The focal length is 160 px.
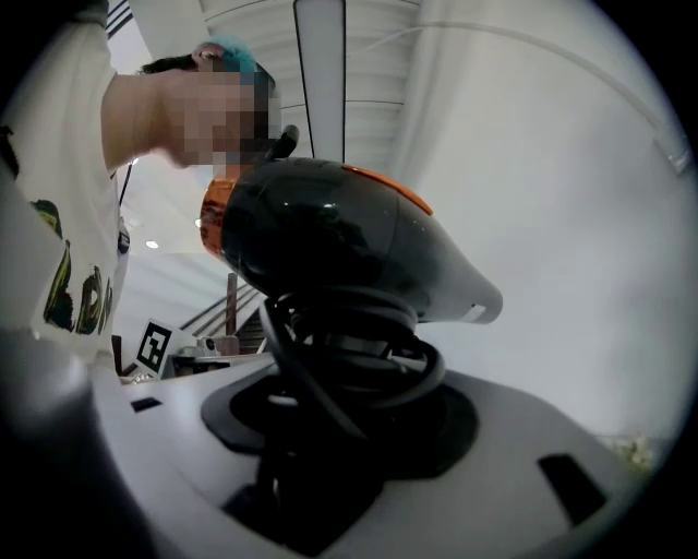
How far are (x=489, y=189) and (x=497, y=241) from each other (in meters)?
0.206

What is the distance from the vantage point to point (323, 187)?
0.083m

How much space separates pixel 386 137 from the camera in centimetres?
103.4

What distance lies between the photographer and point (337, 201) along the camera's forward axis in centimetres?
8.4

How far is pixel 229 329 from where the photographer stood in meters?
2.638

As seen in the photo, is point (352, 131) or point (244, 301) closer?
point (352, 131)

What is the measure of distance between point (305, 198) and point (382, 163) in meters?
1.582

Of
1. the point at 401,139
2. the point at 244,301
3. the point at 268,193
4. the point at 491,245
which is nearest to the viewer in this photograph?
the point at 268,193

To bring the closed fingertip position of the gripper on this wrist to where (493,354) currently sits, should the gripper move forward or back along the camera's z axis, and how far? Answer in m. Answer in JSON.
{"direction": "forward", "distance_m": 0.445}

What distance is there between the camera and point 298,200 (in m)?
0.081

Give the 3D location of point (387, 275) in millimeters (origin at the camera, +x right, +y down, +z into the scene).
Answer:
(25, -2, 98)

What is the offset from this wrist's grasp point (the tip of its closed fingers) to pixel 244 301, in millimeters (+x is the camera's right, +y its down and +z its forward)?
(-2187, 455, 3101)

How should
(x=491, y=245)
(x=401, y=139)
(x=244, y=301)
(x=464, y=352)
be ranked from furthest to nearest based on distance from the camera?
(x=244, y=301)
(x=401, y=139)
(x=464, y=352)
(x=491, y=245)

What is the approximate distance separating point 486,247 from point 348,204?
0.748 meters

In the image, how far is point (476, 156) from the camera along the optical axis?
1.557ft

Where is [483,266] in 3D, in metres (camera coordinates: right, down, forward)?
(0.587, -0.049, 0.589)

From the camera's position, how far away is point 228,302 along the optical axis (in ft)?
9.014

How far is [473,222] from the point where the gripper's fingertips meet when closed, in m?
0.804

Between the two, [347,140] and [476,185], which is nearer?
[476,185]

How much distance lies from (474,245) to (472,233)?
0.179 ft

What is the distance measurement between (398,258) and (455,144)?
888 mm

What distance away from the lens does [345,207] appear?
8.5 centimetres

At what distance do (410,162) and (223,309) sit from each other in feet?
11.355

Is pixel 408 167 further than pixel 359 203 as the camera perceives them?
Yes

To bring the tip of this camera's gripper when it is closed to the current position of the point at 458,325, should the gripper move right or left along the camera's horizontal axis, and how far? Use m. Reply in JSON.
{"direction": "right", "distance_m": 0.628}

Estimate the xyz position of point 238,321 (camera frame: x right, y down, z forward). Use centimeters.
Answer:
(-214.0, 85.3, 286.3)

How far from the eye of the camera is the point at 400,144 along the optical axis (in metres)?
0.996
